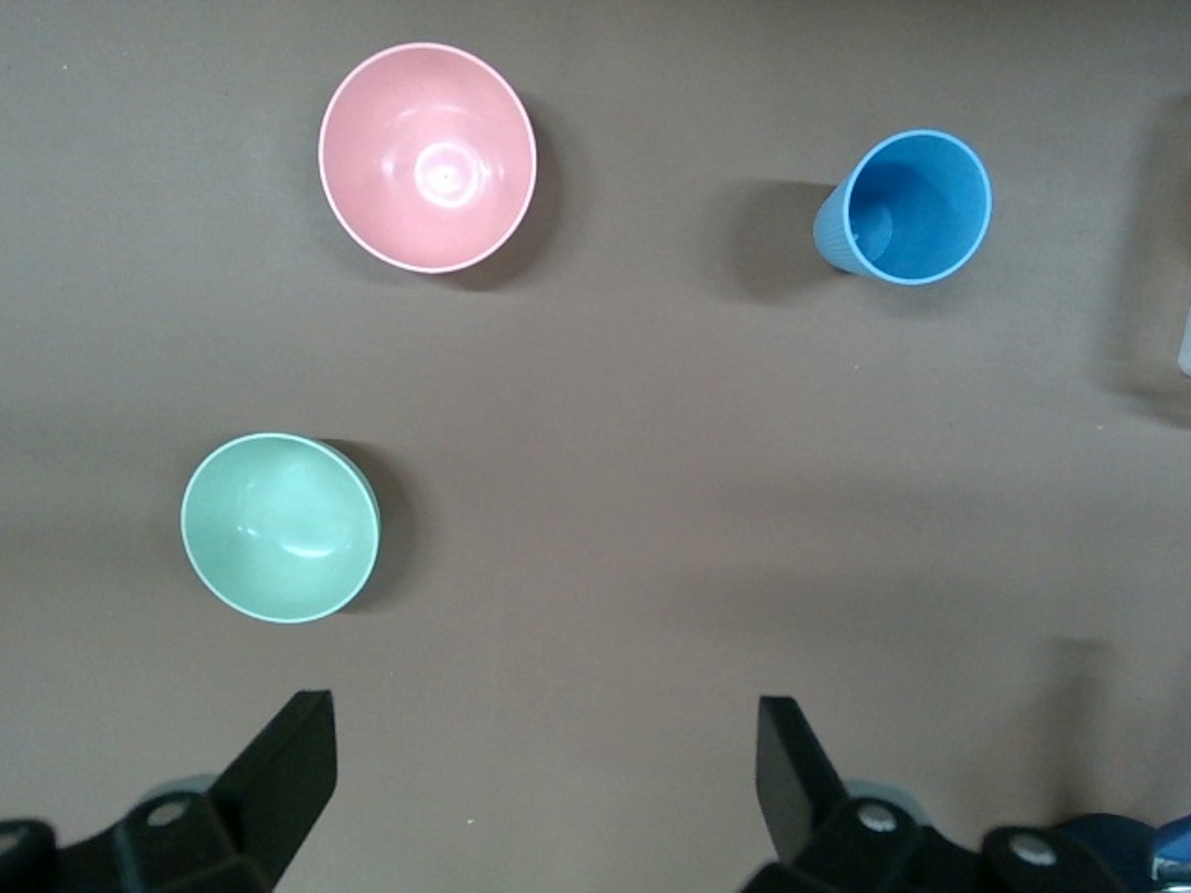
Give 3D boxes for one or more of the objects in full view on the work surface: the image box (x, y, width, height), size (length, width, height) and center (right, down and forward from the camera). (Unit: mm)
1. blue cup: [813, 130, 179, 155]; [85, 78, 103]; [177, -143, 444] mm
2. pink bowl: [318, 43, 218, 230]; [133, 130, 48]; [-105, -183, 472] mm
3. mint green bowl: [181, 433, 199, 190]; [134, 120, 46]; [-223, 57, 519] mm

